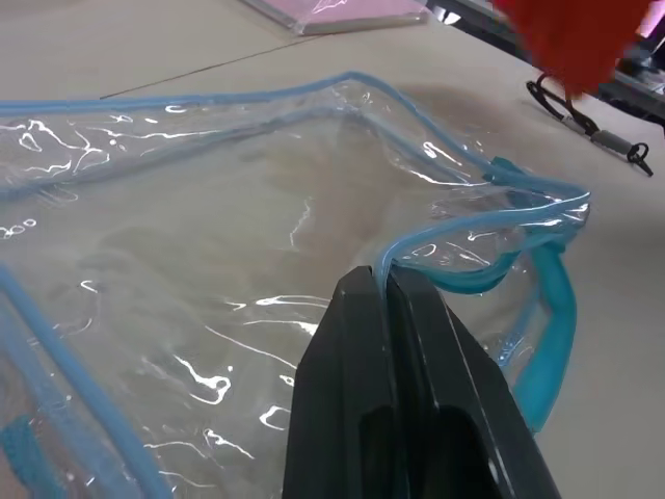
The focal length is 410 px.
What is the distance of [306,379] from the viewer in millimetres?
65

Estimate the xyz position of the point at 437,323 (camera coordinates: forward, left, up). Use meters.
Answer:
(0.069, -0.018, -0.012)

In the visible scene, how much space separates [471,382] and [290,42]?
0.361m

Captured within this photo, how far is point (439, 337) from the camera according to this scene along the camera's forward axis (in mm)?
66

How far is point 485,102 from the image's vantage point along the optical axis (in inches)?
16.34

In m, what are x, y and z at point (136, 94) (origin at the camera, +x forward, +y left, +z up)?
(0.223, 0.107, 0.087)

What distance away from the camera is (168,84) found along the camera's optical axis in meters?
0.242

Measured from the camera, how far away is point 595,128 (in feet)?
1.451

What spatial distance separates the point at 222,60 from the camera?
290mm

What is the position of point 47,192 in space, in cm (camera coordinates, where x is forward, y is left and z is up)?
(15.1, 10.6, 2.2)

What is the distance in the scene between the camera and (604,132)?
43.6cm

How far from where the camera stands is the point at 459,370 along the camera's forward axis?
0.204 ft

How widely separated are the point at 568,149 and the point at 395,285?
1.343 ft

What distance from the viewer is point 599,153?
1.404 feet
